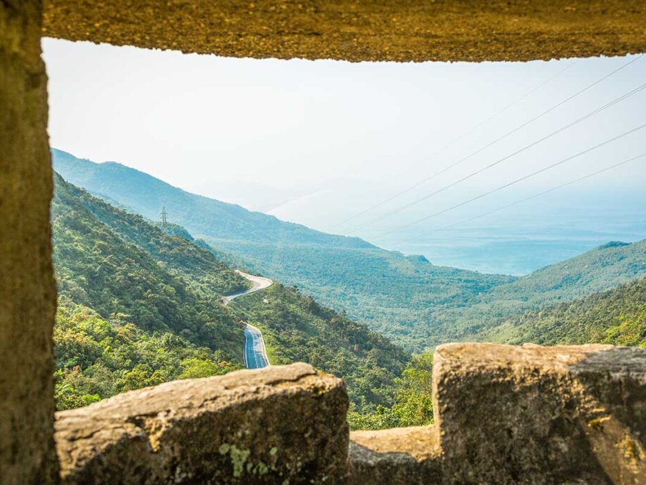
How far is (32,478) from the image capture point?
1780mm

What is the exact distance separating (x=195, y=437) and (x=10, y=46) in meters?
1.70

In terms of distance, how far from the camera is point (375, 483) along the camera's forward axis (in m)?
2.80

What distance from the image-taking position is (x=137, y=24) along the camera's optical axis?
82.3 inches

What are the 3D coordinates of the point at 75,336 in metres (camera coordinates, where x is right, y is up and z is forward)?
(-10.86, -4.13, 22.15)

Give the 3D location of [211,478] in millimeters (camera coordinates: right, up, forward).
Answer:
(-513, -1089, 2305)

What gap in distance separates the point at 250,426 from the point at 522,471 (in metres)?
1.59

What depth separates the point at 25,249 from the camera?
1681mm

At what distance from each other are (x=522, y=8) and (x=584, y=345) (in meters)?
2.16

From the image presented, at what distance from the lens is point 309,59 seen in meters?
2.53

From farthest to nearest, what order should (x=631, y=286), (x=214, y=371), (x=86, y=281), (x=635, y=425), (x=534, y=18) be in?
(x=631, y=286) → (x=86, y=281) → (x=214, y=371) → (x=635, y=425) → (x=534, y=18)

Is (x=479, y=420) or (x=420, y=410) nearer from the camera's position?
(x=479, y=420)

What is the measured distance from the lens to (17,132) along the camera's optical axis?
1.62 meters

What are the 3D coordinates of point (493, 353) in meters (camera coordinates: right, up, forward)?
(1.02, -0.67, 2.95)

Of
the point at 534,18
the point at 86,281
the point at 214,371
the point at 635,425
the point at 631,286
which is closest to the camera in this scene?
the point at 534,18

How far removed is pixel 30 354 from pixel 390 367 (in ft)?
154

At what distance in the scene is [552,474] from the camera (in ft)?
9.02

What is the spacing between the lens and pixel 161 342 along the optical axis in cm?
2824

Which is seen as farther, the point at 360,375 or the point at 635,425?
the point at 360,375

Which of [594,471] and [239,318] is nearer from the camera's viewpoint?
[594,471]

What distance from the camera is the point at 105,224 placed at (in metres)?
51.9

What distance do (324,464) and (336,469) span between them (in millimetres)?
84

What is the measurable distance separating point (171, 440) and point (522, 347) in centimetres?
211
